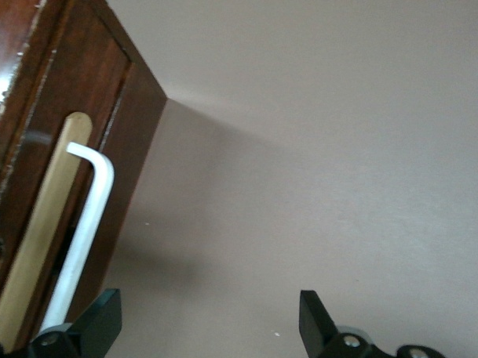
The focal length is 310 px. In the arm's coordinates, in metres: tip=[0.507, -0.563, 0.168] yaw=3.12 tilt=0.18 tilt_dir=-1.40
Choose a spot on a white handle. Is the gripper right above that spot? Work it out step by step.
White handle: pixel (100, 189)
Going straight down, the gripper lands at: (226, 260)
Gap right in the image ≈ -0.068 m
Gap up in the image ≈ 0.067 m
Image right, in the arm's axes = (cos(yaw), sin(yaw)) = (cos(3.12), sin(3.12)) = (-1.000, 0.022)
Image up, in the arm's axes = (-sin(yaw), cos(yaw)) = (-0.022, -1.000)
Move = gap right × image right + gap up × image up = -0.068 × (-1.000, 0.022) + 0.067 × (-0.022, -1.000) = (0.067, -0.068) m
Goal = tip + move = (0.507, -0.563) + (0.067, -0.068) = (0.574, -0.631) m
Distance to move = √(0.067² + (-0.068)²) = 0.095 m
Lined up (within 0.02 m)? 0.095 ≥ 0.02, so no
